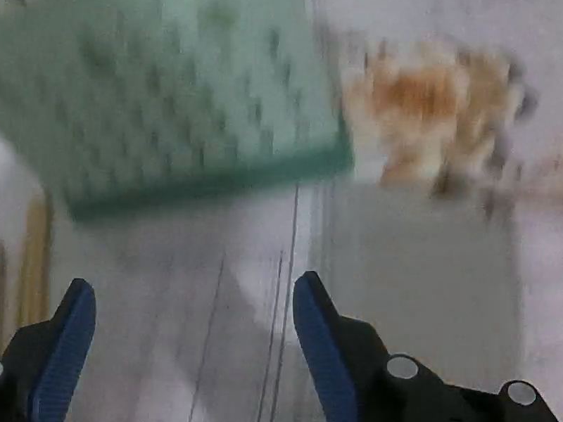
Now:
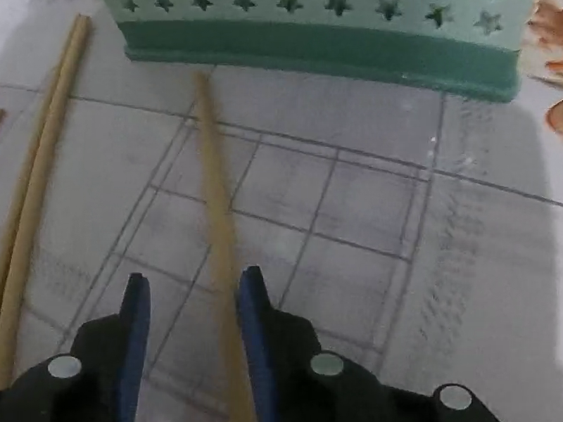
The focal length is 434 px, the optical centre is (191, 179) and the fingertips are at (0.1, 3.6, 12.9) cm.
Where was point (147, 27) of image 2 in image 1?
[83, 199]
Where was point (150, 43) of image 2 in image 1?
[88, 210]
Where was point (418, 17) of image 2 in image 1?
[254, 143]
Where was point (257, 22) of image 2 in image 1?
[152, 179]
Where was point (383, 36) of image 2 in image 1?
[237, 164]
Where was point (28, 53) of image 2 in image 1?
[1, 234]
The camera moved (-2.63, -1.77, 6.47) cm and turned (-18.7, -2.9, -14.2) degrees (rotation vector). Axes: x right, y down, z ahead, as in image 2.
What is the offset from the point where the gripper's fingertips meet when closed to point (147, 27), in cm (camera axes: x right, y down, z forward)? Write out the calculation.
Same point in image 1: (83, 199)
Lens distortion: too large to triangulate
Estimated depth ≈ 19.4 cm
Right of the camera ≈ -2.0 cm
Down from the camera ≈ -7.1 cm
From the fingertips = (right, down, depth) - fingertips = (-2.0, -7.1, 19.4) - (0.1, 3.6, 12.9) = (-2.1, -10.7, 6.5) cm
Between the fingers? no
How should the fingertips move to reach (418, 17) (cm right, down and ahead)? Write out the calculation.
Same point in image 1: (254, 143)
Lens distortion: too large to triangulate
Estimated depth ≈ 12.9 cm
Right of the camera ≈ 8.0 cm
Down from the camera ≈ -5.7 cm
From the fingertips = (right, down, depth) - fingertips = (8.0, -5.7, 12.9) - (0.1, 3.6, 12.9) = (7.9, -9.3, 0.0) cm
Between the fingers? no
